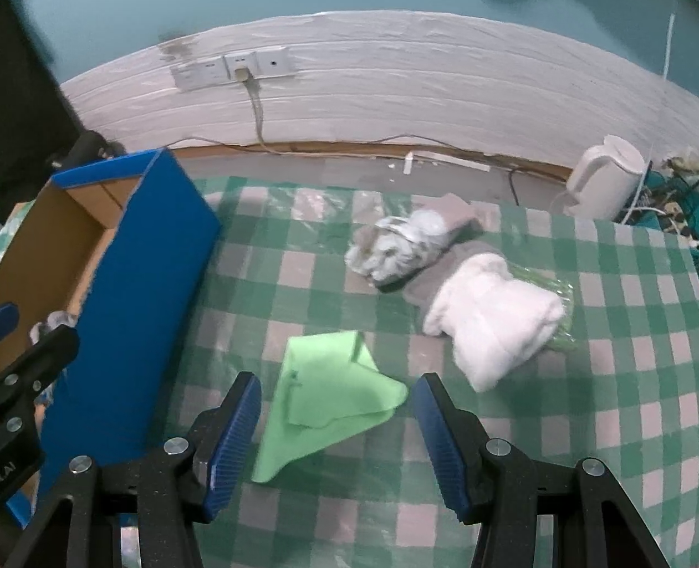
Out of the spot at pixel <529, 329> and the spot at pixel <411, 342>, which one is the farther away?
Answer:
the spot at pixel <411, 342>
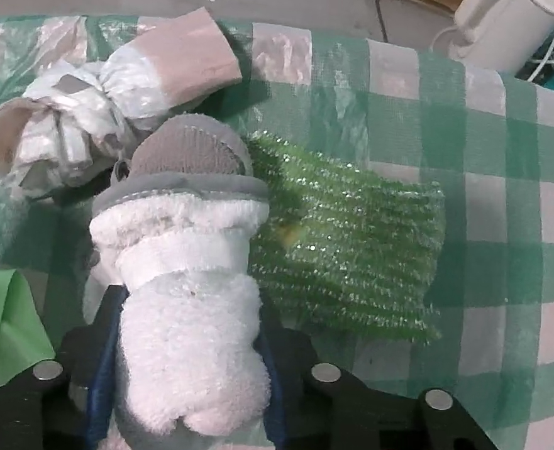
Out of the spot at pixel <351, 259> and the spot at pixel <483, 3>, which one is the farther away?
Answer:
the spot at pixel <483, 3>
